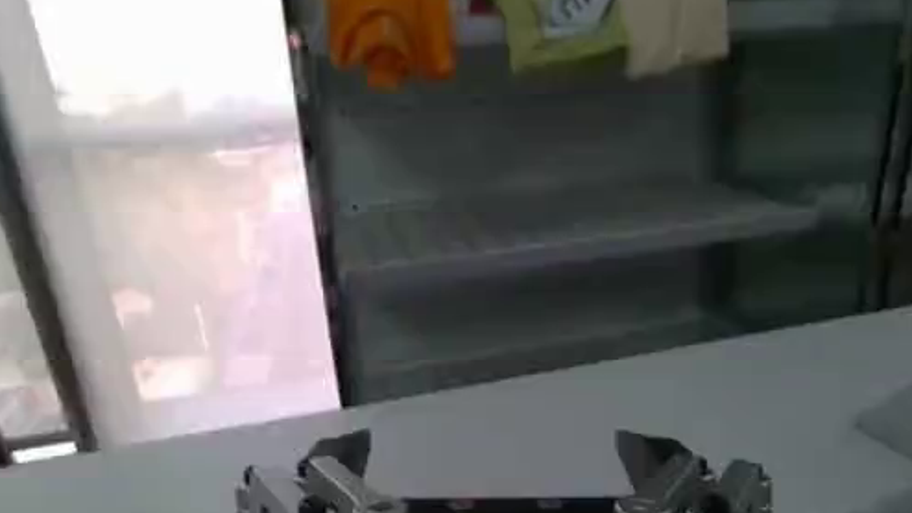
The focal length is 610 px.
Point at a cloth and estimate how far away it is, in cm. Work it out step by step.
Position in the image: (388, 8)
Opposite edges: (328, 36), (452, 27)
Span in pixels = sqrt((452 - 328)**2 + (36 - 27)**2) = 124 px
Physical span ~ 17.9 cm
Depth = focal length * physical span / span in pixels = 610 * 17.9 / 124 = 88.1 cm
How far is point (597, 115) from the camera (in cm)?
137.7
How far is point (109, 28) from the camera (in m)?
1.320
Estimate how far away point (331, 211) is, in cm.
128.5
